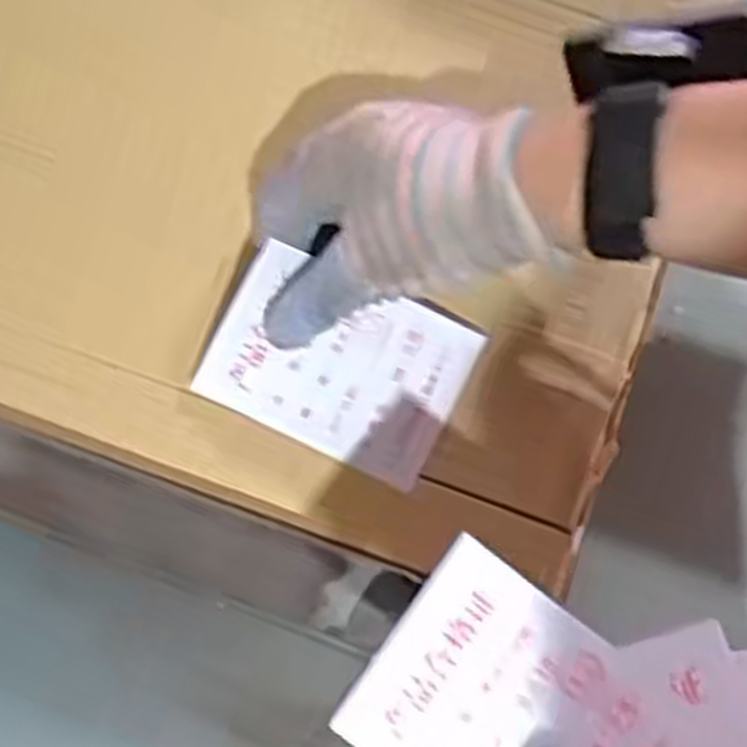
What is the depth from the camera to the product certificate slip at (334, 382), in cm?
47.5
